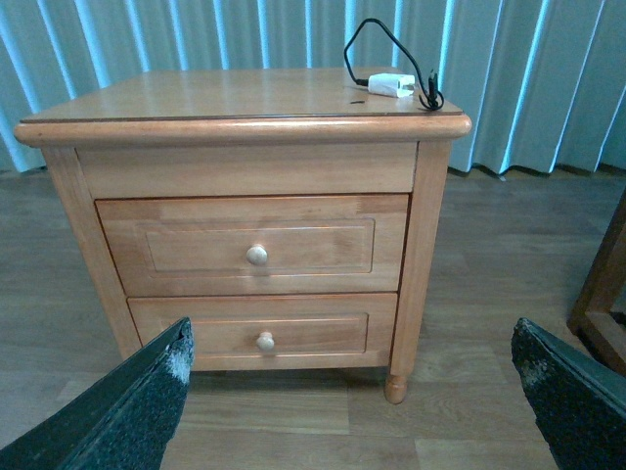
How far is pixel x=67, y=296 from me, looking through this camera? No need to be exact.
95 cm

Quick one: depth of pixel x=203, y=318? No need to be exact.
55 cm

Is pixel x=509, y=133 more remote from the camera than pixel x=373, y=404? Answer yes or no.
yes

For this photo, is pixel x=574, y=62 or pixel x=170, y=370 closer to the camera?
pixel x=170, y=370

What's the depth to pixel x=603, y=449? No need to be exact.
7 cm

